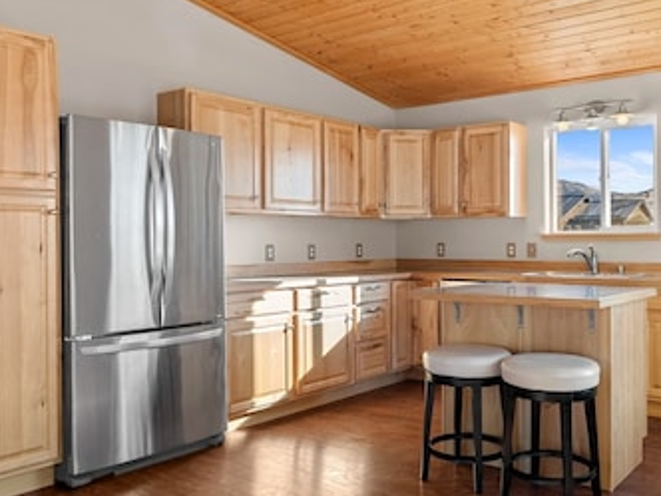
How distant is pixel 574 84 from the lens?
5.45 m

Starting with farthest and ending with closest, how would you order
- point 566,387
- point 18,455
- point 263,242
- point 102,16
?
1. point 263,242
2. point 102,16
3. point 18,455
4. point 566,387

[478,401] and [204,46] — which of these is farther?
[204,46]

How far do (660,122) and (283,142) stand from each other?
9.52 feet

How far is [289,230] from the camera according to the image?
558cm

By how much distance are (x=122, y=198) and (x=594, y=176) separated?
12.2 ft

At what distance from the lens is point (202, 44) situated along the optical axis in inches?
199

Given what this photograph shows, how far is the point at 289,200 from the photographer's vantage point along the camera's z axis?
5.15 metres

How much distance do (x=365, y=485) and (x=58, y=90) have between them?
2.75 meters

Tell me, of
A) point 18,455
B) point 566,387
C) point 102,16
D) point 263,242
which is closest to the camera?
point 566,387

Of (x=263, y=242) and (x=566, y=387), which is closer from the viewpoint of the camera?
(x=566, y=387)

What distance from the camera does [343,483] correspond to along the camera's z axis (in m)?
3.53

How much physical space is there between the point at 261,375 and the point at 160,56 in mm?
2314

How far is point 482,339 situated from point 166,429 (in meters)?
1.85

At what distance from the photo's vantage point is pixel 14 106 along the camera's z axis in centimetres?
342

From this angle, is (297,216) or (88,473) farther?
(297,216)

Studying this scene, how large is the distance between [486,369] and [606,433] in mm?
671

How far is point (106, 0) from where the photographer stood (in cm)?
452

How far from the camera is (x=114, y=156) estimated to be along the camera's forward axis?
3736 millimetres

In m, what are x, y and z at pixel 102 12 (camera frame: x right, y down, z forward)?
(-1.46, -1.52, 4.50)

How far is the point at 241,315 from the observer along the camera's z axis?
455 cm

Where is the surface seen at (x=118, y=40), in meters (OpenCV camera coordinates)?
(-1.38, -1.37, 4.57)

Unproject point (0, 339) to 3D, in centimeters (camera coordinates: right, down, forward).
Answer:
(-156, 43, 338)
